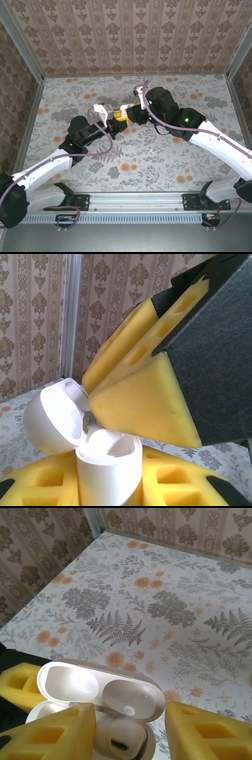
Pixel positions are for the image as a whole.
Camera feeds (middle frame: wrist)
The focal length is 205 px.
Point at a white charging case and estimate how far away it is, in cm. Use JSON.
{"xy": [107, 467], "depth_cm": 5.5}
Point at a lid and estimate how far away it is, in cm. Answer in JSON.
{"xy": [53, 418], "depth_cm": 5.7}
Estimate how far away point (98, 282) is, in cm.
74.4
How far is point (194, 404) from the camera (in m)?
0.061
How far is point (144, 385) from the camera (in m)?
0.062
